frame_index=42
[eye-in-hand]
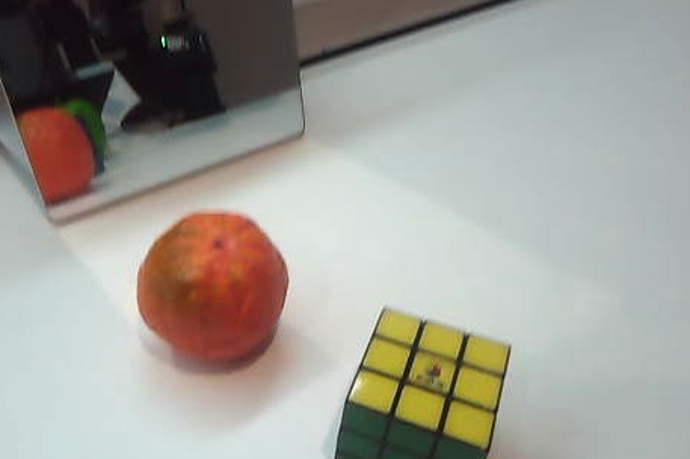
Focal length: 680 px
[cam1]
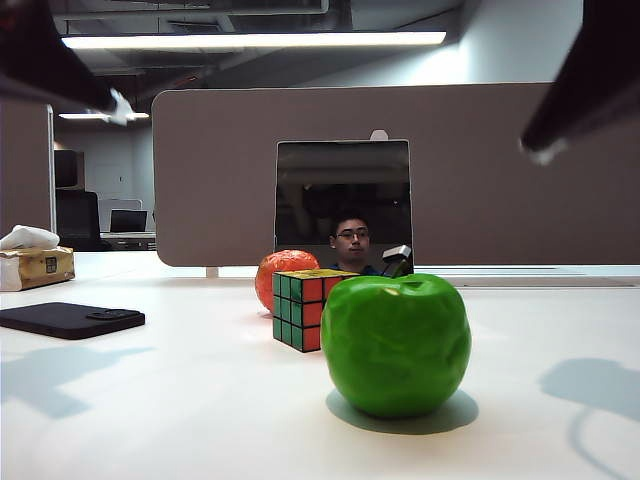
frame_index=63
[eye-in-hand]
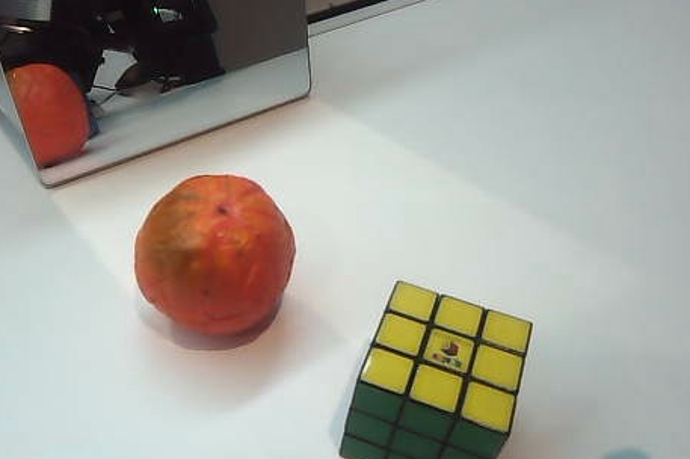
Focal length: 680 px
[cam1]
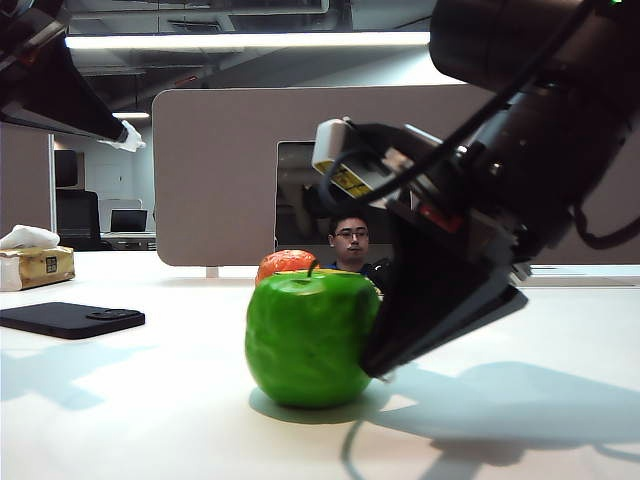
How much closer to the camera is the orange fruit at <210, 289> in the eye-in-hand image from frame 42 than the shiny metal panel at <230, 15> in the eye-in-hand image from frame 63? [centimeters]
11.0

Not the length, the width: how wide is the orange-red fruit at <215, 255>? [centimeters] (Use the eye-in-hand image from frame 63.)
7.1

